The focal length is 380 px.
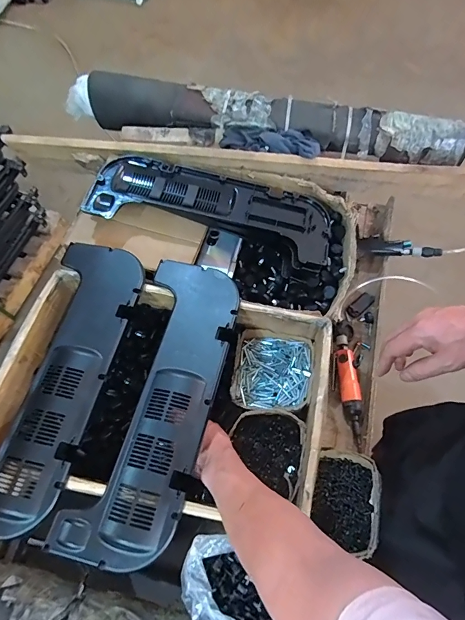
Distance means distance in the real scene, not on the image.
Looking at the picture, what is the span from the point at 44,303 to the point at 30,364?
11.0 centimetres

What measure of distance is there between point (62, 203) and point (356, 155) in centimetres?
162.9

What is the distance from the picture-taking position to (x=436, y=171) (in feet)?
2.68

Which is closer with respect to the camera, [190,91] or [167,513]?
[167,513]

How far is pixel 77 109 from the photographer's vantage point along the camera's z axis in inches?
39.50

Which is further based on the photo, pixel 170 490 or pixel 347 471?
pixel 347 471

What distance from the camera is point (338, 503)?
667mm

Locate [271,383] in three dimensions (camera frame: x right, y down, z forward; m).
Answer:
(0.079, 0.143, 0.733)

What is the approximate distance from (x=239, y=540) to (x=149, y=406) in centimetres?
24.0

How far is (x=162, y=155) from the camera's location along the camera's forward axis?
0.87m

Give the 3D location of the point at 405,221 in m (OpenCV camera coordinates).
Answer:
(0.849, -0.433, 1.816)

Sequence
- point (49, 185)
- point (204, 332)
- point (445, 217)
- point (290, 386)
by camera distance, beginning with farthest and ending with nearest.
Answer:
point (49, 185) > point (445, 217) > point (290, 386) > point (204, 332)

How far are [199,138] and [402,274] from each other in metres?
0.59

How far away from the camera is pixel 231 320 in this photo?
2.115ft

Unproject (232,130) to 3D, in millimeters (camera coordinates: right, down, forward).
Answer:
(2, -415, 884)

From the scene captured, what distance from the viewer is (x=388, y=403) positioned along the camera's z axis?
3.603 ft

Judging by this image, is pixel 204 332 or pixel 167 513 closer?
pixel 167 513

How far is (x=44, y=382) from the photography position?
0.60 metres

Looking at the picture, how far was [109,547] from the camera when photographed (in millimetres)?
505

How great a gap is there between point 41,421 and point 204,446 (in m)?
0.24

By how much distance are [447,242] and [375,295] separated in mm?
1207

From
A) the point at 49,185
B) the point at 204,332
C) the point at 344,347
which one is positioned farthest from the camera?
the point at 49,185

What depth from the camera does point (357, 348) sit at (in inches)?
33.51
